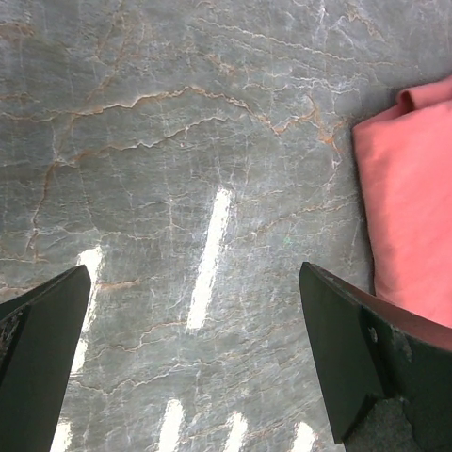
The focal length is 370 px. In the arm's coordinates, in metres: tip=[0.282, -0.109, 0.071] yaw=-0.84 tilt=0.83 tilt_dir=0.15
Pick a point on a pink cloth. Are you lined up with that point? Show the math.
Pink cloth: pixel (425, 151)
Where the gripper would land if lowered straight down: (134, 240)
Gap right in the image ~ 0.222 m
Gap up in the image ~ 0.047 m
Image right, in the arm's axes = (cos(yaw), sin(yaw)) = (cos(-0.84), sin(-0.84)) = (0.667, -0.745)
Image up, in the arm's axes = (-sin(yaw), cos(yaw)) = (0.745, 0.667)
Move = gap right * image right + gap up * image up = 0.222 * (0.667, -0.745) + 0.047 * (0.745, 0.667) = (0.183, -0.134) m
Target = tip + move = (0.282, -0.109) + (0.183, -0.134) = (0.465, -0.243) m
Length of the move = sqrt(0.183**2 + (-0.134)**2) = 0.227 m
Lined up (within 0.02 m)? 0.227 >= 0.02, so no
